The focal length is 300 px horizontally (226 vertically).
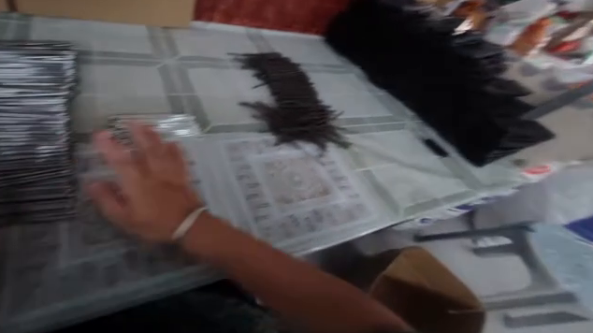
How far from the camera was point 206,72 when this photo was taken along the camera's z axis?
1.846ft

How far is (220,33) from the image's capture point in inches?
27.37

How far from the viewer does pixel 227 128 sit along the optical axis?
49.3 cm

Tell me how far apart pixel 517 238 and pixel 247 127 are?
3.789 ft

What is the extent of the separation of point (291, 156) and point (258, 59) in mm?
346

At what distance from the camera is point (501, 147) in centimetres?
73.8

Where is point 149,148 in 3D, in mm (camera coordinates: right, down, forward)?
(-163, -24, 315)

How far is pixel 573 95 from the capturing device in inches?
28.31

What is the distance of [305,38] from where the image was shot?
818 millimetres

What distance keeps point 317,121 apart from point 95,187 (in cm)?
41.4

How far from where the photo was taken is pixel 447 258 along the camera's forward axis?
1.74m

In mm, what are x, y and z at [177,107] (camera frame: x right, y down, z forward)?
(-204, -130, 477)

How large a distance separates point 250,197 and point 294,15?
697 mm

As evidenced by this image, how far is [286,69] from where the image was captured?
659 millimetres

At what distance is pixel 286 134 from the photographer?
54.0cm

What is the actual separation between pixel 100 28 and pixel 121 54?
118 millimetres

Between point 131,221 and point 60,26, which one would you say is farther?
point 60,26

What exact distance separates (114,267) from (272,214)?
19.9 centimetres

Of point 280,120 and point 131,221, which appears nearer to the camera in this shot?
point 131,221

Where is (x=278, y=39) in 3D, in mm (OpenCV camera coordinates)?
(-46, -474, 765)
